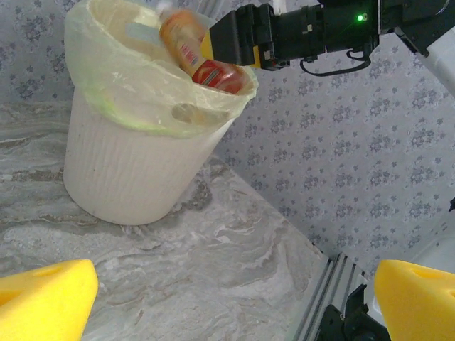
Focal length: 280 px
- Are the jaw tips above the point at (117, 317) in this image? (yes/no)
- yes
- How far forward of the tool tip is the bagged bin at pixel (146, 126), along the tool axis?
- 0.268 m
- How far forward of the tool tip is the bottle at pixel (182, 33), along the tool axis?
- 0.374 m
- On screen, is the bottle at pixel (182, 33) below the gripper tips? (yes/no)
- no
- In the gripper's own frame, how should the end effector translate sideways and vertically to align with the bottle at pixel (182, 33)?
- left: 0.075 m, then up: 0.078 m
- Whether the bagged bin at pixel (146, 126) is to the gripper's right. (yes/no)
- no
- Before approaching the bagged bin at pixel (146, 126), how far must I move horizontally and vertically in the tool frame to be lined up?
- left: 0.110 m, then down: 0.028 m
